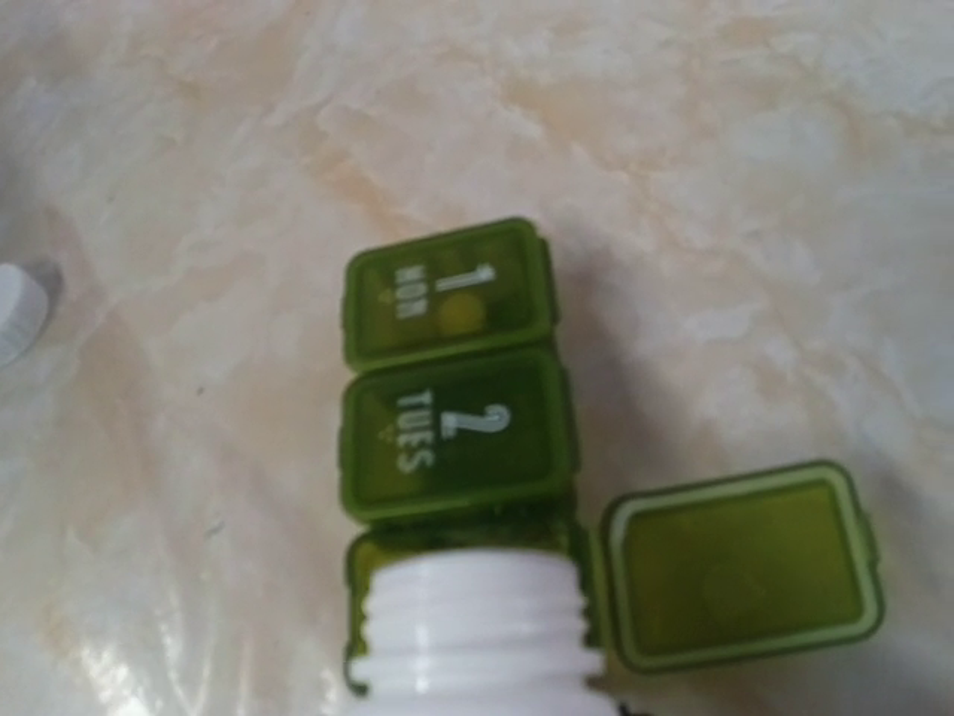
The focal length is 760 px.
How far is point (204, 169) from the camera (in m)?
0.221
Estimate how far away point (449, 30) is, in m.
0.223
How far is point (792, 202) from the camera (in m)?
0.163
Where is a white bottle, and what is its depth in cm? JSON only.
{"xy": [474, 633], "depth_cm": 7.5}
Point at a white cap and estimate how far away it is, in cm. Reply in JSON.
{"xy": [24, 302], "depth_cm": 20.1}
